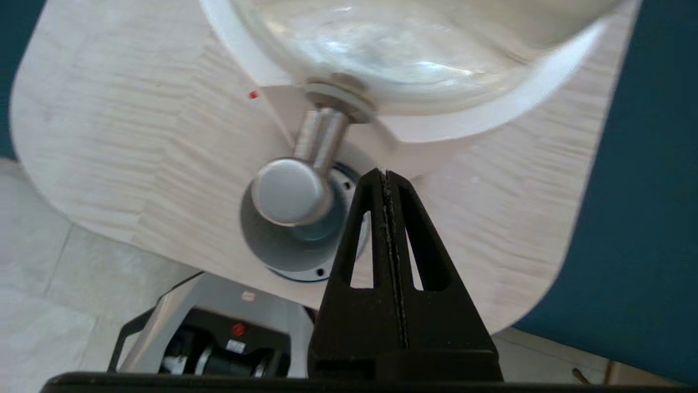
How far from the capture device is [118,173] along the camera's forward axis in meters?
0.39

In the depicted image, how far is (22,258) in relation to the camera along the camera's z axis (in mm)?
1141

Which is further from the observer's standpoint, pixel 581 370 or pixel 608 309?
pixel 581 370

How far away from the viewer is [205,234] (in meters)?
0.39

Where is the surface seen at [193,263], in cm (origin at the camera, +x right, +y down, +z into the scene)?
(-17.2, 7.2, 38.5)

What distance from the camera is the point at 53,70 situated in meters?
0.39

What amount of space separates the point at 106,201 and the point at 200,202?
105mm

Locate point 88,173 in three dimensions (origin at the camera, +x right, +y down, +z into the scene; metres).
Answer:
(-0.291, -0.026, 0.387)

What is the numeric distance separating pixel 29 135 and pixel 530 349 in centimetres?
131.1

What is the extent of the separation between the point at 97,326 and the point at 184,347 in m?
0.45

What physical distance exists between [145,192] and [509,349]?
3.771ft

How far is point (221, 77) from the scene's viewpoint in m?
0.40

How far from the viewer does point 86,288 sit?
1.14m

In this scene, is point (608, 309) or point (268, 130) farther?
point (608, 309)

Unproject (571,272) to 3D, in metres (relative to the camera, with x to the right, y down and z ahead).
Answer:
(0.444, 0.151, 0.698)

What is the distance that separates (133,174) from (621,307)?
2.883 ft

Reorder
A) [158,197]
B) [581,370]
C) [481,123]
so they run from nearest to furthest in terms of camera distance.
[481,123] < [158,197] < [581,370]

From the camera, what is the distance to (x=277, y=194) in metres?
0.12

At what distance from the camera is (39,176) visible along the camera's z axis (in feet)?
1.26

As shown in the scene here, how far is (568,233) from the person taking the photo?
395 millimetres

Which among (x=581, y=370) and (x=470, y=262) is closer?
(x=470, y=262)

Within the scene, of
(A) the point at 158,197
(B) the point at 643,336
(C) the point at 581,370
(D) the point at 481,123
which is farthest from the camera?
(C) the point at 581,370

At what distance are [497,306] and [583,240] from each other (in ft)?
1.44
